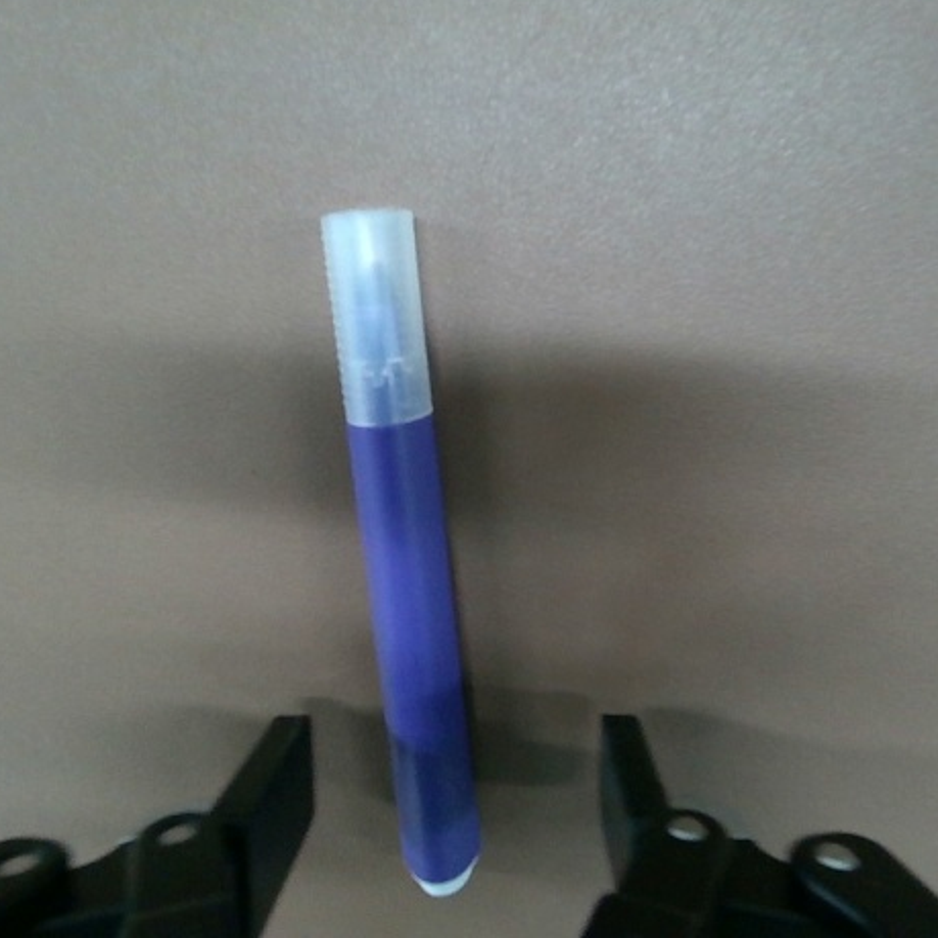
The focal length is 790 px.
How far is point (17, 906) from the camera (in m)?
0.10
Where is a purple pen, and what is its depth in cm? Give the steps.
Pixel: (366, 242)
Edge pixels: (366, 556), (445, 548)
Span in the image = sqrt((445 - 366)^2 + (556 - 548)^2) = 79 px
Real span ≈ 1.4 cm
Distance from the camera = focal length * real span / span in the image = 790 * 1.4 / 79 = 14.0 cm
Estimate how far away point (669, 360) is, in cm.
13.8
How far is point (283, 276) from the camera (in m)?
0.14
